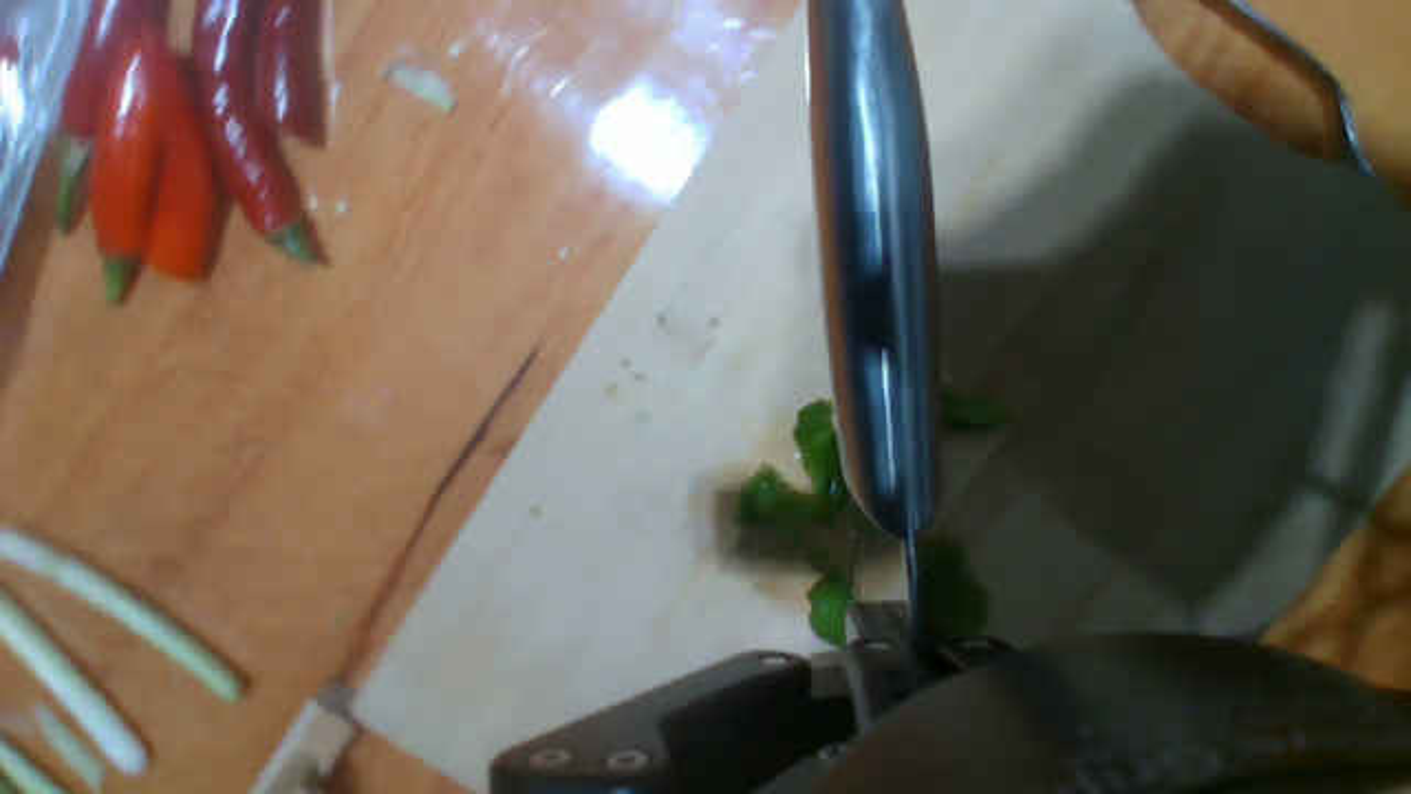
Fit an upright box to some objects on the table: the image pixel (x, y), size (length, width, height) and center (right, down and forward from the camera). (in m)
red chili pepper: [128, 144], [0.086, 0.020, 0.023], [-0.180, -0.072, 0.324] m
red chili pepper: [181, 234], [0.067, 0.020, 0.018], [-0.164, -0.072, 0.325] m

